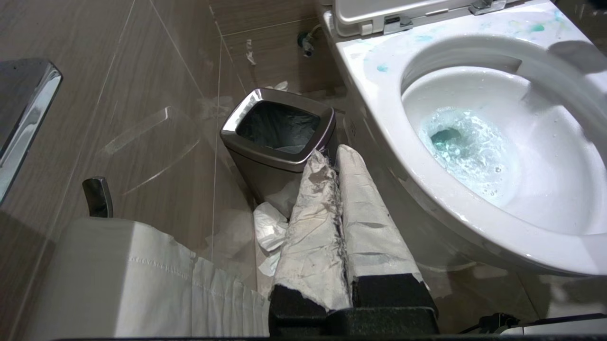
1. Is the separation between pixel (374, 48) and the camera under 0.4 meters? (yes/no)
No.
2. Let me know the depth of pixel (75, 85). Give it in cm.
Around 27.9 centimeters.
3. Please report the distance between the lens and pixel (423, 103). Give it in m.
Around 0.570 meters.
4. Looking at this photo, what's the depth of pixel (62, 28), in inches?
Around 11.0 inches.
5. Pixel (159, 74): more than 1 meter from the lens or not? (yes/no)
No.
